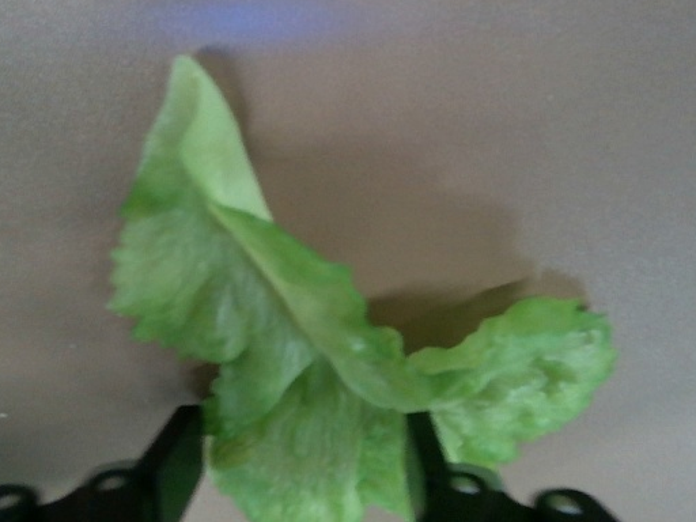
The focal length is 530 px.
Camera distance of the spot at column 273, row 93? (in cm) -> 10.6
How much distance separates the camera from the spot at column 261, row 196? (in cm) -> 11.8
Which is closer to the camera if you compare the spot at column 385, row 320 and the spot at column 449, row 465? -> spot at column 449, row 465
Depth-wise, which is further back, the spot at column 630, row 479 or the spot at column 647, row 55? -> spot at column 630, row 479
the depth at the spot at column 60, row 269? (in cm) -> 12.4
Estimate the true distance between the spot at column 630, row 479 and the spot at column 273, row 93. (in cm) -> 21.7
